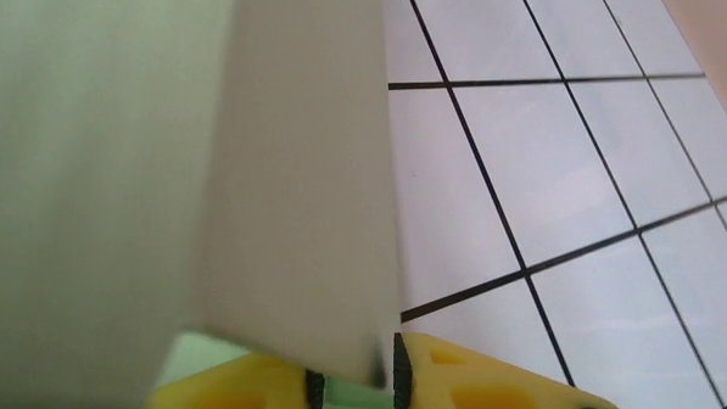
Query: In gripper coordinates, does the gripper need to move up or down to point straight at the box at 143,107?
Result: up
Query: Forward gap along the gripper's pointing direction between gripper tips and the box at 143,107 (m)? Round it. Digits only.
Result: 0.06
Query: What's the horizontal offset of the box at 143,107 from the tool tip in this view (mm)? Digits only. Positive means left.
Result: 59
